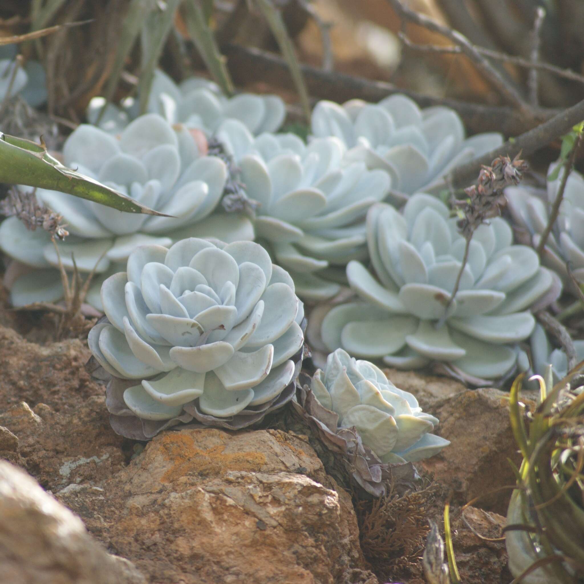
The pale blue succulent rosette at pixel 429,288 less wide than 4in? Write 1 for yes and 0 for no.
0

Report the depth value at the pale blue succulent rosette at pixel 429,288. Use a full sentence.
The distance from the camera to the pale blue succulent rosette at pixel 429,288 is 23.0in.

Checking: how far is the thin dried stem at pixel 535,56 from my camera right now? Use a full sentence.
The range from the camera to the thin dried stem at pixel 535,56 is 29.2in.

